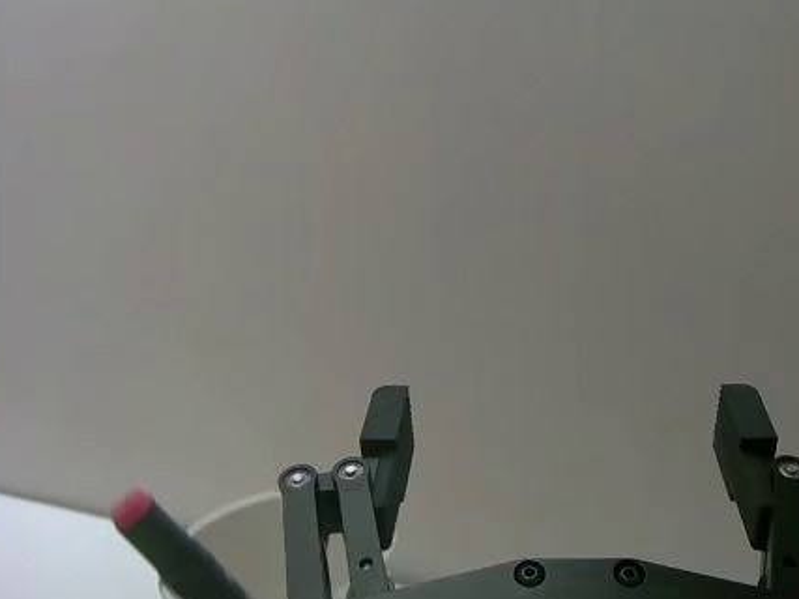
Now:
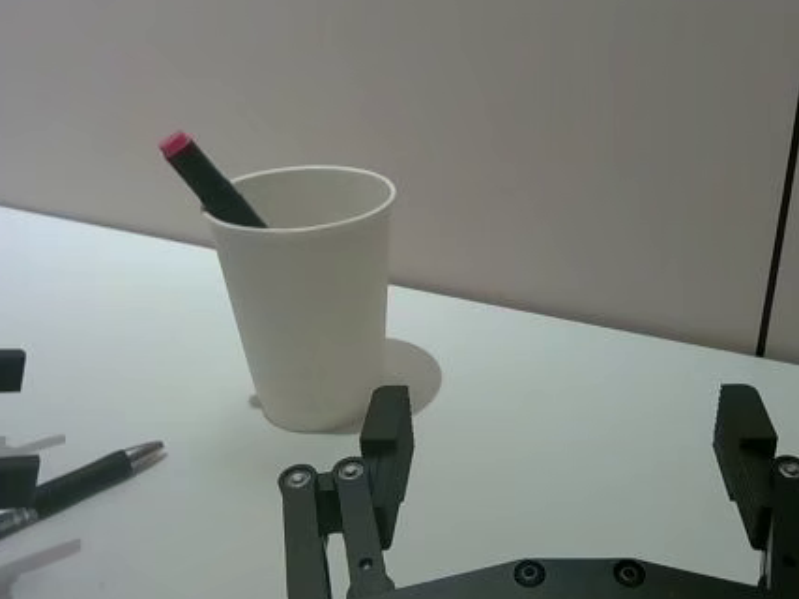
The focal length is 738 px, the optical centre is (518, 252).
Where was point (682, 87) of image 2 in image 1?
[715, 374]
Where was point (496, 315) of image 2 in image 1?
out of view
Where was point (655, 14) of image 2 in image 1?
[679, 297]
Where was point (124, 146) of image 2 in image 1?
[100, 424]
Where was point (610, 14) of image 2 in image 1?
[629, 297]
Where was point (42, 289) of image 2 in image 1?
out of view
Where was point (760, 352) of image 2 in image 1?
out of view
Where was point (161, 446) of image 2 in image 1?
out of view
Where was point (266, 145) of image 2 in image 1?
[253, 426]
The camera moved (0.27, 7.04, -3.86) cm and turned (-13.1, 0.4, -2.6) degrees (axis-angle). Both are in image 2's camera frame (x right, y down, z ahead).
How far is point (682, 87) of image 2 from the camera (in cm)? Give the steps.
Match in image 1: (715, 374)
Lens distortion: small
With the camera's turn undone = (715, 374) rotated by (13.1, -0.4, 2.6) degrees = (705, 213)
Disparity in y = 213 − 87 = 126 px
Pixels from centre = 213 − 252 = -39 px
Depth = (focal length × move down − pixels from centre × move ahead) ÷ disparity = (738 × 7.04 − (-39) × (-3.86)) ÷ 126 = (5195.52 − 150.54) ÷ 126 = 5044.98 ÷ 126 = 40.0 cm
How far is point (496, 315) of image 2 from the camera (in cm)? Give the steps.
Match in image 1: out of view, so can't triangulate
Depth ≈ 47.6 cm
